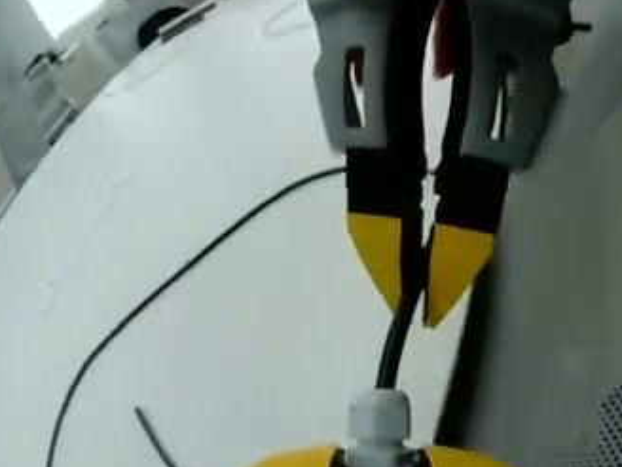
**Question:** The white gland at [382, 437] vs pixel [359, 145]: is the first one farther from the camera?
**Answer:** no

